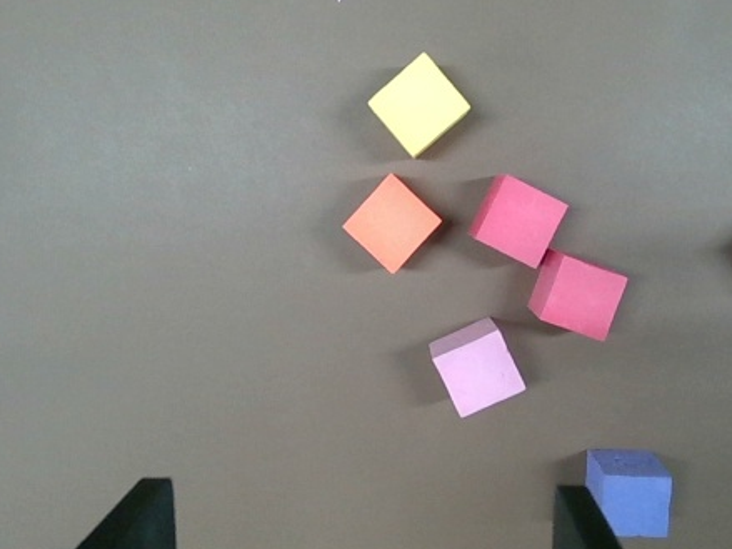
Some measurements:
Question: depth from camera for the pink foam cube at pixel (x=576, y=296)
a) 36 cm b) 56 cm
Answer: b

Question: Do you know how wide the orange block at pixel (x=394, y=221) is?
a) 6 cm b) 4 cm
Answer: a

Question: How wide is the pink block at pixel (x=517, y=221), so I know how far to open the claw?
a) 10 cm b) 7 cm c) 15 cm d) 4 cm
Answer: b

Question: Grasp planning: width of the pink foam cube at pixel (x=576, y=296)?
a) 7 cm b) 4 cm
Answer: a

